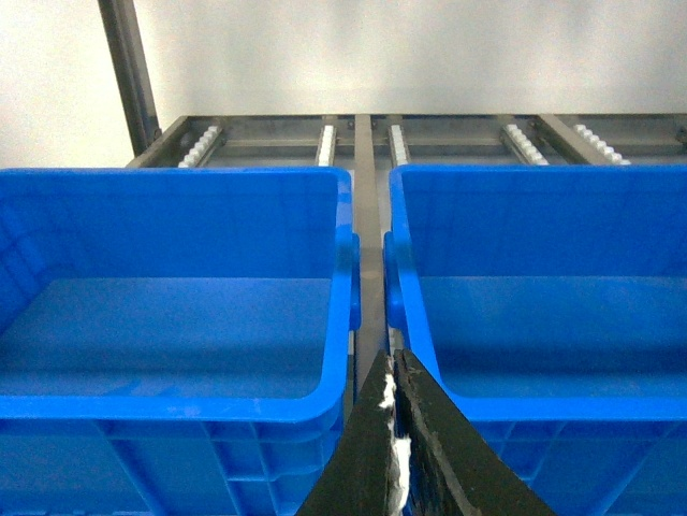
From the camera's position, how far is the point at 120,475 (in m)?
0.28

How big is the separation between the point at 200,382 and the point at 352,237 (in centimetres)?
23.1

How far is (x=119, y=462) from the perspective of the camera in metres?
0.27

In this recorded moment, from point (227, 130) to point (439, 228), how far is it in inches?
29.68

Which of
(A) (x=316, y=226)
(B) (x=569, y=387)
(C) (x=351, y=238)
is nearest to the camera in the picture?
(C) (x=351, y=238)

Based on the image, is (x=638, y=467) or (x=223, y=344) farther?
(x=223, y=344)

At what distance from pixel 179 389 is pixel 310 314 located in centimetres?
16.5

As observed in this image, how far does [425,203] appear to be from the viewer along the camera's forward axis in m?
0.50

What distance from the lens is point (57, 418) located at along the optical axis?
234 mm

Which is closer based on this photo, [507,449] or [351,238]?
[507,449]

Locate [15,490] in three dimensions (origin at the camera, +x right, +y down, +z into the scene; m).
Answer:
(-0.234, 0.152, 0.297)

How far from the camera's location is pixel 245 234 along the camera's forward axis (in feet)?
1.75

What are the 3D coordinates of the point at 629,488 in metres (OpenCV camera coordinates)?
(0.189, 0.151, 0.298)

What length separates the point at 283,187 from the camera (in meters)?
0.49

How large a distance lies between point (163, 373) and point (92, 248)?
204mm

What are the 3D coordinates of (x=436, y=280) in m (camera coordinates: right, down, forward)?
(0.105, 0.014, 0.566)

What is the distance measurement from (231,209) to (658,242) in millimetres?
530

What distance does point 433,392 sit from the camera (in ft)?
0.27

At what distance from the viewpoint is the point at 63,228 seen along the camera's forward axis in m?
0.53

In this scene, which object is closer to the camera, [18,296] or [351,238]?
[351,238]

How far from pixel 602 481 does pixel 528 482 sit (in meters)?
0.05

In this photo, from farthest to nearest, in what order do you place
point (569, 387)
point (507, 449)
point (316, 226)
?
point (316, 226), point (569, 387), point (507, 449)

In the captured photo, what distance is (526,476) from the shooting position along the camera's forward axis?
27.9cm
